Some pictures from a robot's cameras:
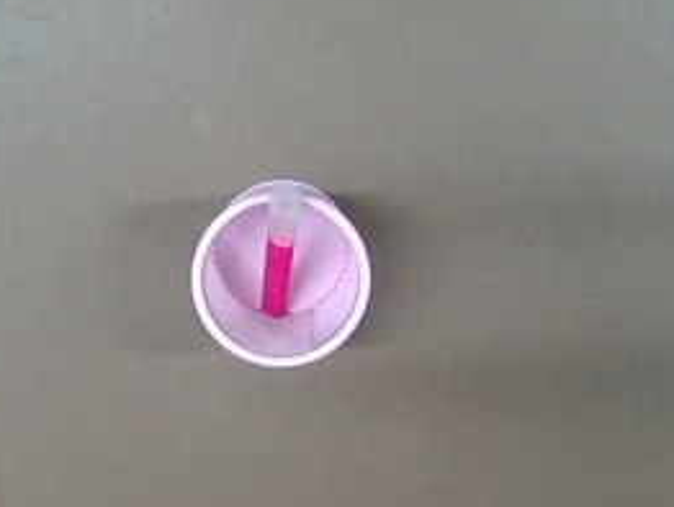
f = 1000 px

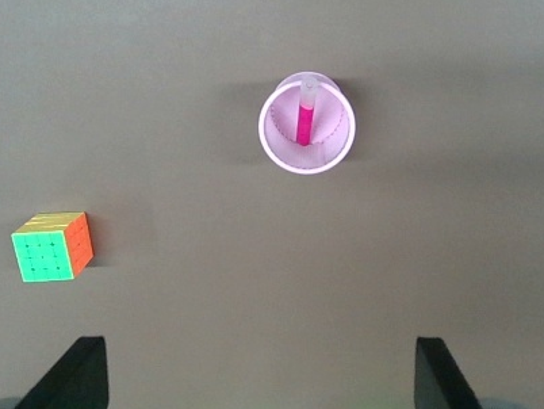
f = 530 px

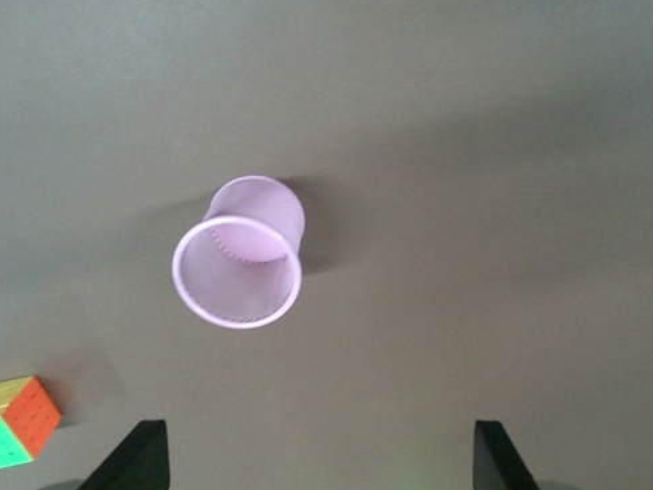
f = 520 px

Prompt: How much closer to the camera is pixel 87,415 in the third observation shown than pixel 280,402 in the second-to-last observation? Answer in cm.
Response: 15.8

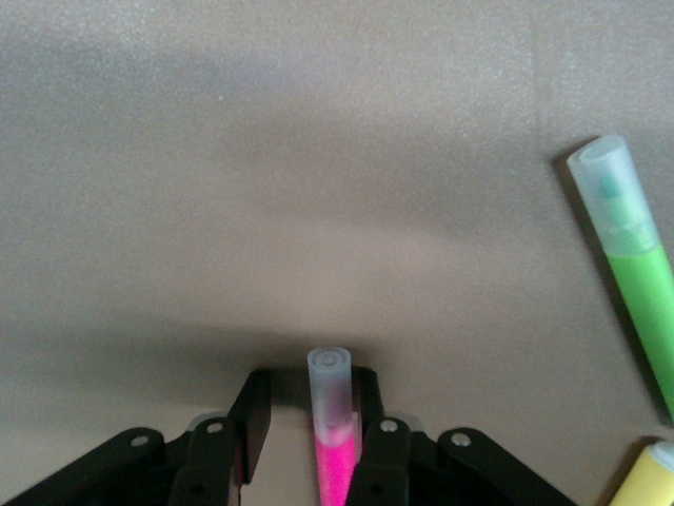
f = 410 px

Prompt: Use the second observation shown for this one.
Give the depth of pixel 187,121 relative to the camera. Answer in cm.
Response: 59.2

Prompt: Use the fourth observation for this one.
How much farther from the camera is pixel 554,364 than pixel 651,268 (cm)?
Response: 2.5

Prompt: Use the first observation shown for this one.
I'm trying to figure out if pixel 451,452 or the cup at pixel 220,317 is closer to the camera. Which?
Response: cup at pixel 220,317

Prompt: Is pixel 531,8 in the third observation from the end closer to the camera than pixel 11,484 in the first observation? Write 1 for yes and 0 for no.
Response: 1

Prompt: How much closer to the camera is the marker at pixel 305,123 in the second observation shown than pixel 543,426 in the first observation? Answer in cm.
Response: 9.4

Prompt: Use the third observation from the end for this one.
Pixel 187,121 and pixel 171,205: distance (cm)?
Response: 10.4

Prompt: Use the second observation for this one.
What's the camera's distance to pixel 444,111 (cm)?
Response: 56.9

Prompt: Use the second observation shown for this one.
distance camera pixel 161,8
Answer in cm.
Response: 55.0

